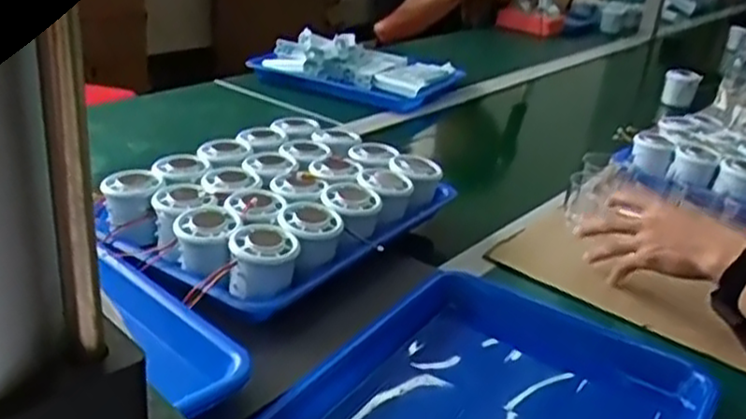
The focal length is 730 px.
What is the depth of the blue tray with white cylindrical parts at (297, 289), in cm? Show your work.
Endpoints: (95, 217), (456, 196)
Real size ~ 35.5 cm
Apparent size = sqrt((456 - 95)**2 + (217 - 196)**2) = 362 px
Distance = focal length * real size / apparent size = 730 * 35.5 / 362 = 71.6 cm
